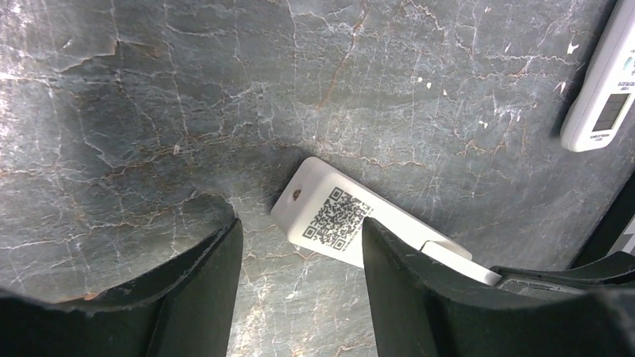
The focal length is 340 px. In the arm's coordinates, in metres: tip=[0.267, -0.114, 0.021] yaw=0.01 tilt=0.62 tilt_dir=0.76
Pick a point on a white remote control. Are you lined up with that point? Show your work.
White remote control: at (324, 204)
Going straight down, the gripper lands at: (301, 226)
Offset right in the picture ≈ 0.010 m
Offset up in the picture ≈ 0.010 m
Picture right, in the arm's axes = (cos(yaw), sin(yaw)) = (cos(0.01), sin(0.01)) = (1.000, 0.010)
Picture up, in the arm's axes = (-sin(yaw), cos(yaw)) = (-0.010, 1.000)
Move = offset right × picture right + offset up × picture up = 0.010 × (1.000, 0.010) + 0.010 × (-0.010, 1.000) = (0.010, 0.010) m
New position = tip + move = (0.267, -0.114) + (0.010, 0.010) = (0.277, -0.104) m
Length of the move = √(0.010² + 0.010²) = 0.014 m
Lined up (within 0.02 m)? 0.014 < 0.02, so yes
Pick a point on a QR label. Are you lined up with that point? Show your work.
QR label: at (333, 227)
Going straight down, the gripper lands at: (301, 226)
Offset right in the picture ≈ 0.015 m
Offset up in the picture ≈ -0.004 m
Picture right, in the arm's axes = (cos(yaw), sin(yaw)) = (cos(0.01), sin(0.01)) = (1.000, 0.010)
Picture up, in the arm's axes = (-sin(yaw), cos(yaw)) = (-0.010, 1.000)
Move = offset right × picture right + offset up × picture up = 0.015 × (1.000, 0.010) + (-0.004) × (-0.010, 1.000) = (0.015, -0.004) m
New position = tip + move = (0.267, -0.114) + (0.015, -0.004) = (0.282, -0.118) m
Length of the move = √(0.015² + (-0.004)²) = 0.016 m
Lined up (within 0.02 m)? 0.016 < 0.02, so yes
